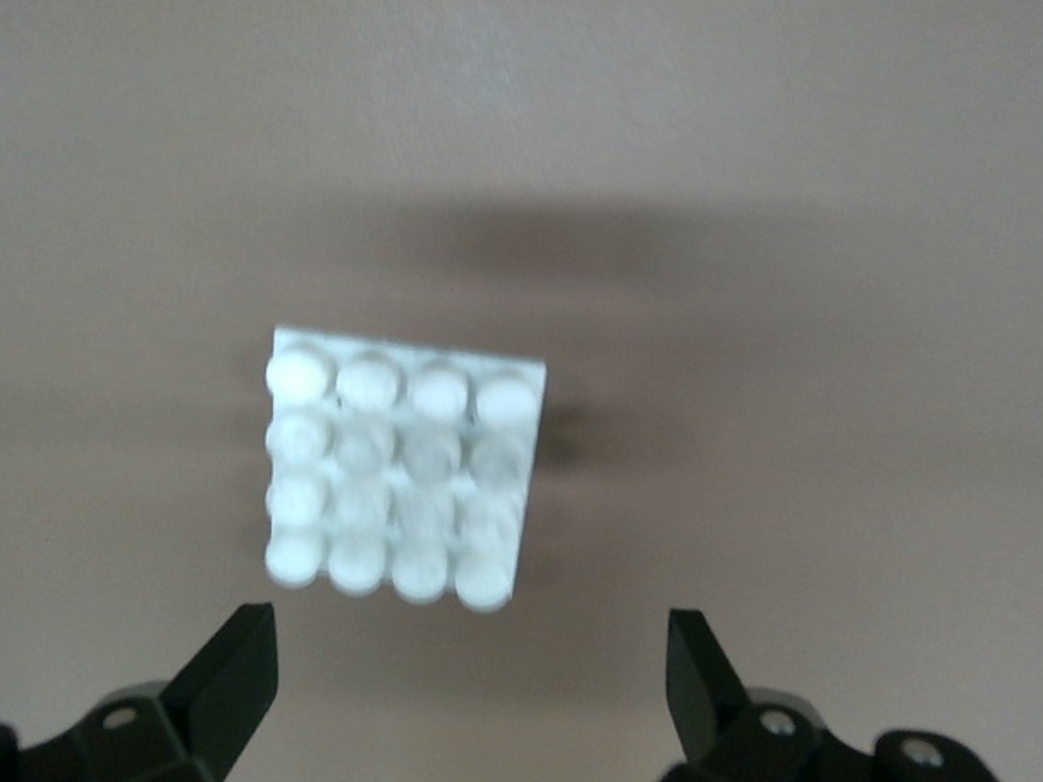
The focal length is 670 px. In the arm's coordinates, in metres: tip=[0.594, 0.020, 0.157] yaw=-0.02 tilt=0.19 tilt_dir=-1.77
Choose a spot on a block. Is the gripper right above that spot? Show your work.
Block: at (401, 445)
Going straight down, the gripper lands at: (505, 413)
Error right in the image ≈ -0.052 m
Error up in the image ≈ -0.020 m
Image right, in the arm's axes = (cos(yaw), sin(yaw)) = (cos(-0.02), sin(-0.02)) = (1.000, -0.020)
Image up, in the arm's axes = (-sin(yaw), cos(yaw)) = (0.020, 1.000)
Move = error right × image right + error up × image up = -0.052 × (1.000, -0.020) + (-0.020) × (0.020, 1.000) = (-0.052, -0.019) m
New position = tip + move = (0.594, 0.020) + (-0.052, -0.019) = (0.542, 0.001) m
Length of the move = √((-0.052)² + (-0.019)²) = 0.055 m
Lined up (within 0.02 m)? 0.055 ≥ 0.02, so no
